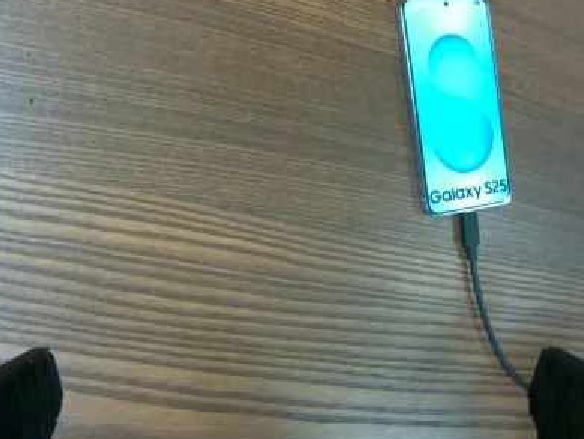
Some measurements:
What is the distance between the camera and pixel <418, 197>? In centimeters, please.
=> Estimated at 32.6 centimeters.
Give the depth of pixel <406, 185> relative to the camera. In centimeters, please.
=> The camera is 32.3 centimeters from pixel <406, 185>.
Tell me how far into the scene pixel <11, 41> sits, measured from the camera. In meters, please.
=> Estimated at 0.248 meters.
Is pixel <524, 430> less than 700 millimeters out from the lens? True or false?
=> True
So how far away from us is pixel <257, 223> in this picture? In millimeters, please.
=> The depth is 291 millimeters.
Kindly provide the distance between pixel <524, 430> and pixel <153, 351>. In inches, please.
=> Just about 10.9 inches.
